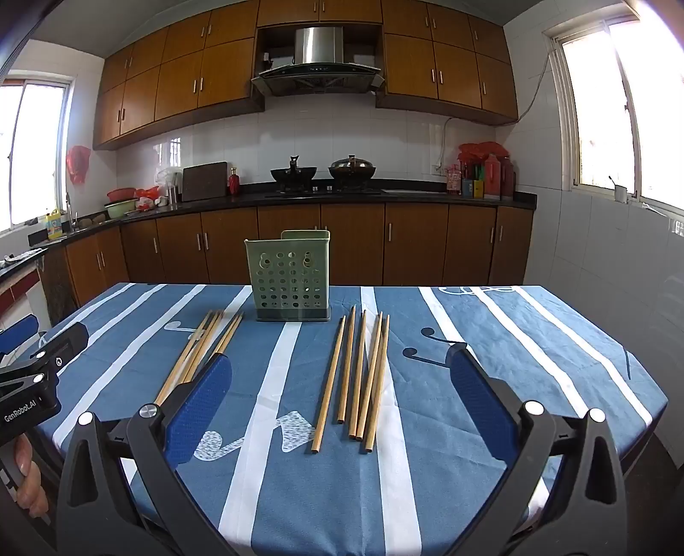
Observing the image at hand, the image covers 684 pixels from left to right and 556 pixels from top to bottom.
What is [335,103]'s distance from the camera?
1.714 meters

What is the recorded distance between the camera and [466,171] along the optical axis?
1.809 meters

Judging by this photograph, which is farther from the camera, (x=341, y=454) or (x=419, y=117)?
(x=419, y=117)

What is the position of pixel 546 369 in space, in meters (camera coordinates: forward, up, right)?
(0.277, -0.131, 0.293)

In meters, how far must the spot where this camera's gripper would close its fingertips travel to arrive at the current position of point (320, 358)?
0.225

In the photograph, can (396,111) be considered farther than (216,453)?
Yes

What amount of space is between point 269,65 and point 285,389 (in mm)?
2233

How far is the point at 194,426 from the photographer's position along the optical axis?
71 millimetres

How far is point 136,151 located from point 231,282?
5.682 feet

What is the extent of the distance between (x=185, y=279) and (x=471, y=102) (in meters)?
2.353

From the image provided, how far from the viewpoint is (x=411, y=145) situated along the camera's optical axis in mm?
1847

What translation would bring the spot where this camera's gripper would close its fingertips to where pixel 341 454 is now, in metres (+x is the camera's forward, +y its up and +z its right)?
(0.072, -0.124, -0.001)

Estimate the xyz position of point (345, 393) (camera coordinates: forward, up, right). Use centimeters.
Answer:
(27.5, -12.8, 0.4)

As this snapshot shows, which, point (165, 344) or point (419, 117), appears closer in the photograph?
point (165, 344)

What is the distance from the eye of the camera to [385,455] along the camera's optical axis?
0.199 meters

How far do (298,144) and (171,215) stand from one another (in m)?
1.056

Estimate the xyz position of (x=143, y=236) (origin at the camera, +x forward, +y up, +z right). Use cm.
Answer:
(142.8, 28.3, -136.4)

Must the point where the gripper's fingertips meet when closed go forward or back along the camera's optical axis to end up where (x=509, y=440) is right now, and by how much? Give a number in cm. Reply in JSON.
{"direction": "back", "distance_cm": 7.4}

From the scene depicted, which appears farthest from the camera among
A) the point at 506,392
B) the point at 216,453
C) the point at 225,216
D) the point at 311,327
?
the point at 225,216

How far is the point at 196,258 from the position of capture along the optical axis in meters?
1.507

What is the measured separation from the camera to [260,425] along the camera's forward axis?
0.751ft

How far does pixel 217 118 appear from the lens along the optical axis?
5.509 feet

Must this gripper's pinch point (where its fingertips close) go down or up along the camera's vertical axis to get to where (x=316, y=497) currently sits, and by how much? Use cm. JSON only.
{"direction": "down", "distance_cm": 14.1}

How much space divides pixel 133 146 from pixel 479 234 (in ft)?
9.934

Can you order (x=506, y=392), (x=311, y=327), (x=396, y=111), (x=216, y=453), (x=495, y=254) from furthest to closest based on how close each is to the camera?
(x=396, y=111) → (x=495, y=254) → (x=311, y=327) → (x=216, y=453) → (x=506, y=392)

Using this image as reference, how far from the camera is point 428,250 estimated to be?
1572mm

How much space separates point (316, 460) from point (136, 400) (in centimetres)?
23.3
